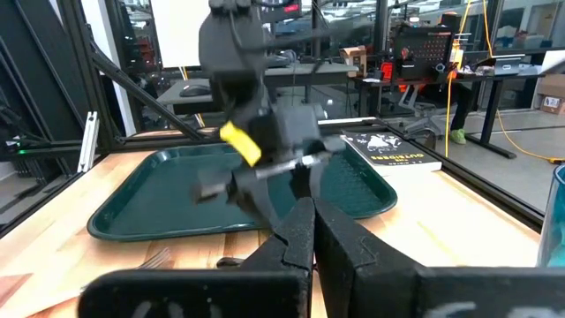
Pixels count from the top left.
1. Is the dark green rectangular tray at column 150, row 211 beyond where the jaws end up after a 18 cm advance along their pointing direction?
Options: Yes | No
Yes
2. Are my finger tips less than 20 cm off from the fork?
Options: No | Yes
No
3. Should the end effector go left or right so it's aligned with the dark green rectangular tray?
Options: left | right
left
